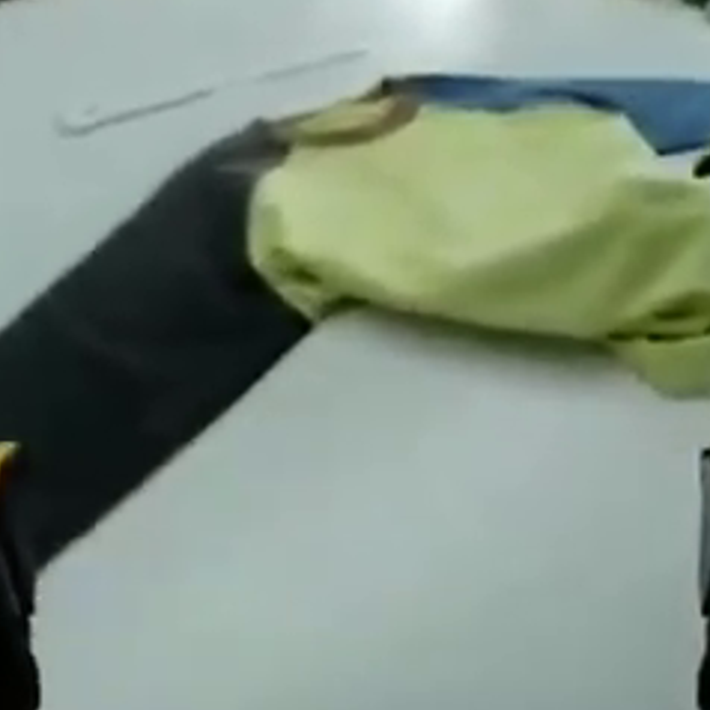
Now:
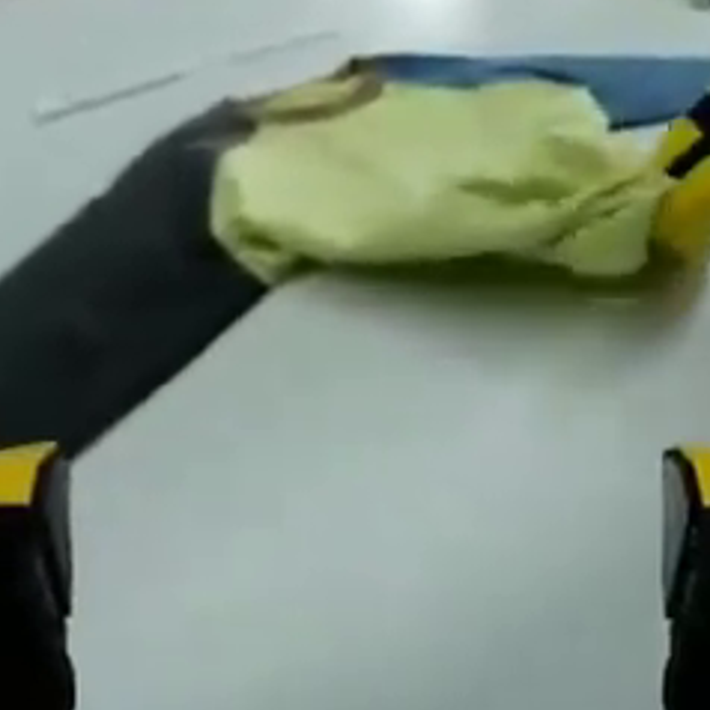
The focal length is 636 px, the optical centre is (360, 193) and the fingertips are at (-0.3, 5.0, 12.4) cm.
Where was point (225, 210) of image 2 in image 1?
[264, 240]
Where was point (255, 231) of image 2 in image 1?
[296, 264]
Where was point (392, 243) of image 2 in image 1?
[436, 277]
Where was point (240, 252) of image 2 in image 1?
[281, 285]
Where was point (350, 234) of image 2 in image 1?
[393, 267]
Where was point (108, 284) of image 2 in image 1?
[146, 311]
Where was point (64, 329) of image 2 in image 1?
[104, 359]
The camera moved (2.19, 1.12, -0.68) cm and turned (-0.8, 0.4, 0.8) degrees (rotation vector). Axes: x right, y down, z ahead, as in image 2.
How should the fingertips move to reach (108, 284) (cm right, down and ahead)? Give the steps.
In image 1: (146, 311)
Lens distortion: too large to triangulate
Depth ≈ 30.4 cm
Right of the camera ≈ -12.9 cm
Down from the camera ≈ 4.7 cm
Offset = (right, down, depth) − fingertips = (-12.9, 4.7, 30.4) − (-0.3, 5.0, 12.4) = (-12.6, -0.3, 18.0) cm
Would closing now pinch that exact spot? no
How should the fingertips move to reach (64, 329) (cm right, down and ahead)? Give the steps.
In image 1: (104, 359)
Lens distortion: too large to triangulate
Depth ≈ 27.8 cm
Right of the camera ≈ -14.3 cm
Down from the camera ≈ 6.6 cm
Offset = (right, down, depth) − fingertips = (-14.3, 6.6, 27.8) − (-0.3, 5.0, 12.4) = (-14.0, 1.6, 15.4) cm
Would closing now pinch that exact spot? no
